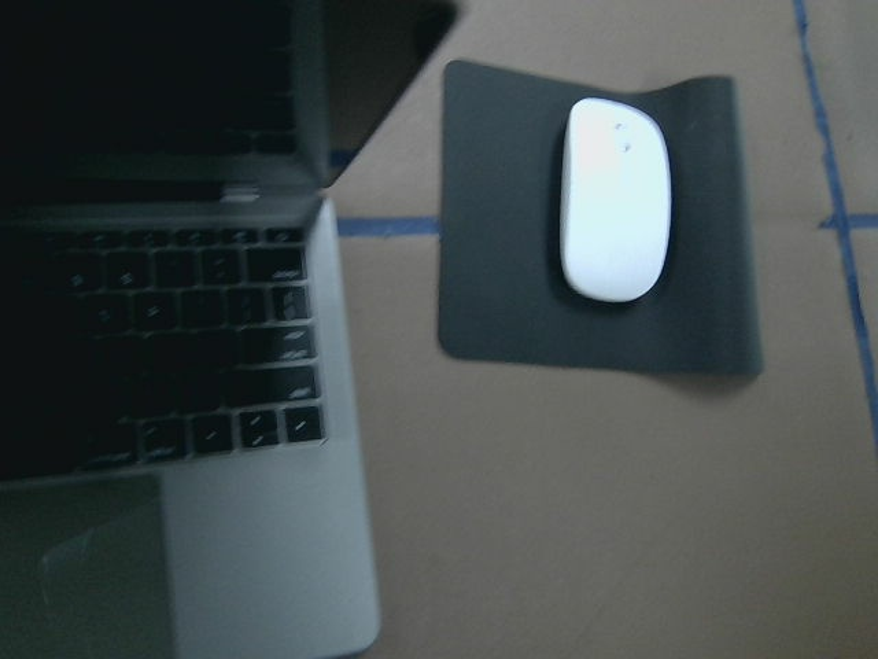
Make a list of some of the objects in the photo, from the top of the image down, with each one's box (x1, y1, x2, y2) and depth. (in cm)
silver laptop: [0, 0, 379, 659]; 27.2 cm
black mouse pad: [439, 62, 761, 375]; 33.2 cm
white computer mouse: [560, 97, 671, 302]; 33.2 cm

